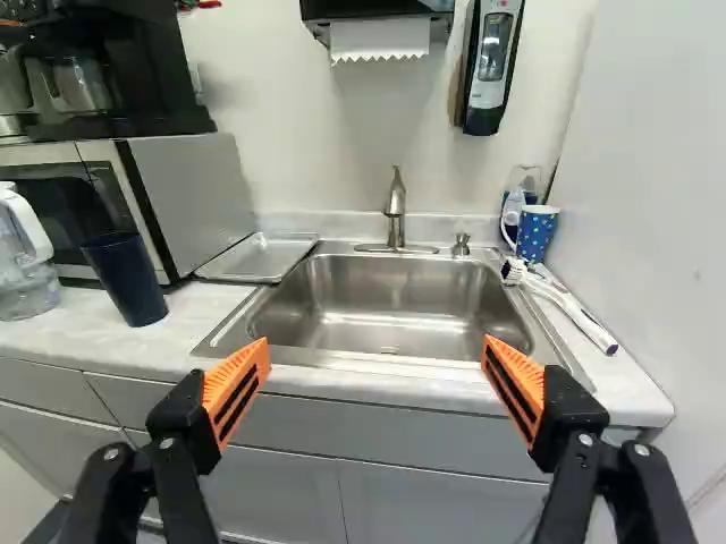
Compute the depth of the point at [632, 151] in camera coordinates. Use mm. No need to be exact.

roughly 454 mm

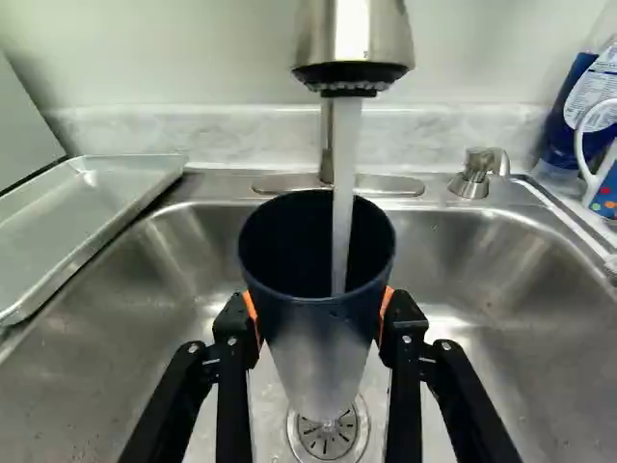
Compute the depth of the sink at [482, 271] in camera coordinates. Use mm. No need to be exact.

roughly 325 mm

